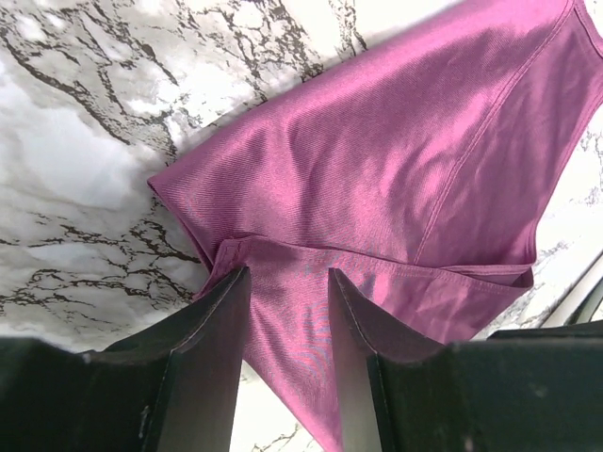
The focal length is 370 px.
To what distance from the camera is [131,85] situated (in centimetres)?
10.5

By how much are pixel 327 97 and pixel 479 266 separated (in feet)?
0.624

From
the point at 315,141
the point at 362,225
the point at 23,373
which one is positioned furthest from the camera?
the point at 362,225

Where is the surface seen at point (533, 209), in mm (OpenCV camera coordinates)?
(189, -17, 300)

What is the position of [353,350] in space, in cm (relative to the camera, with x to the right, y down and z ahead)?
(1.0, 2.5, 7.5)

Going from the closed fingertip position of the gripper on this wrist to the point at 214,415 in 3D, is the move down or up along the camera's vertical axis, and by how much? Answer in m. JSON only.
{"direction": "down", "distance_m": 0.026}

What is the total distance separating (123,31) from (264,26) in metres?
0.044

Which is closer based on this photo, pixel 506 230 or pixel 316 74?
pixel 316 74

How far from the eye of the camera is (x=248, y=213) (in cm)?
14.1

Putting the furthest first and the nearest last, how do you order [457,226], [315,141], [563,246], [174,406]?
[563,246] → [457,226] → [315,141] → [174,406]

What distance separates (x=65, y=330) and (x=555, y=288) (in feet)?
1.617

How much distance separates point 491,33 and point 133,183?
18.1cm

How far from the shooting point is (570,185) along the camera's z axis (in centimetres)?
33.9

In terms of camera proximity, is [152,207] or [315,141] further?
[315,141]

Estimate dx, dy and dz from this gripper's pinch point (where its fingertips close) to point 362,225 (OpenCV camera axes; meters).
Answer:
(0.035, -0.021, 0.036)

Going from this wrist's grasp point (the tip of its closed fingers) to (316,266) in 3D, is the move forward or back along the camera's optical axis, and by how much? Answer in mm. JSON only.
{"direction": "forward", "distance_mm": 26}

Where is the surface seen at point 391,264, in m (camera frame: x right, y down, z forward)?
(0.050, 0.019, 0.209)

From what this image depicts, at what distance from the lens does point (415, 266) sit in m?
0.224

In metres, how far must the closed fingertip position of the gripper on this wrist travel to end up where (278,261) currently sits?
0.013

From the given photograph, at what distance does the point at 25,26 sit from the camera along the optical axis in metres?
0.088

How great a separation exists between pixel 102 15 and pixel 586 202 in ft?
1.495

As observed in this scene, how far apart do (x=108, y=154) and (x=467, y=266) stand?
0.240 meters

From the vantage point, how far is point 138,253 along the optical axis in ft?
0.410

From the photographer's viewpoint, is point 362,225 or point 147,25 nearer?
point 147,25

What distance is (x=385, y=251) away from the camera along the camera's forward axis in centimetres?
20.4

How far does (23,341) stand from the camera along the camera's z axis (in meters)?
0.034

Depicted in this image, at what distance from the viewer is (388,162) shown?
180 mm
